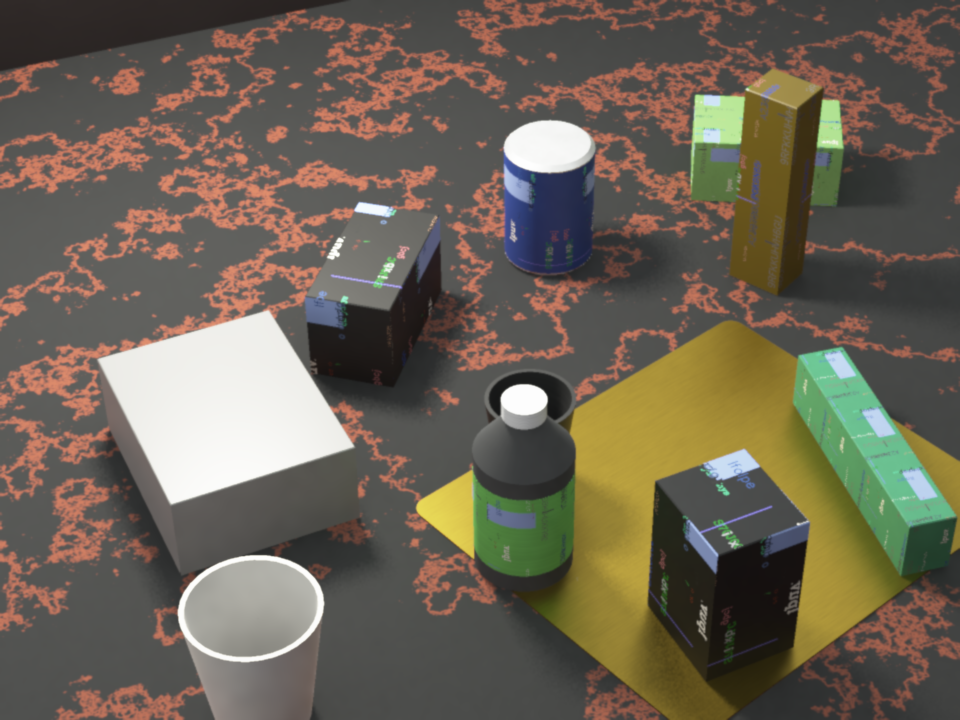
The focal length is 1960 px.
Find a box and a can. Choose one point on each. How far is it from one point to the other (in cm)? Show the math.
Box: pixel (775, 180), depth ≈ 154.8 cm
Can: pixel (549, 197), depth ≈ 158.2 cm
Offset across the image ≈ 17.7 cm
Depth offset = 158.2 − 154.8 = 3.4 cm
Straight-line distance = √(offset across the image² + depth offset²) = √(17.7² + 3.4²) = 18.0 cm
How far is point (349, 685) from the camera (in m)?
1.292
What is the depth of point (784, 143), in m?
1.523
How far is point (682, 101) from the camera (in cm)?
184.6
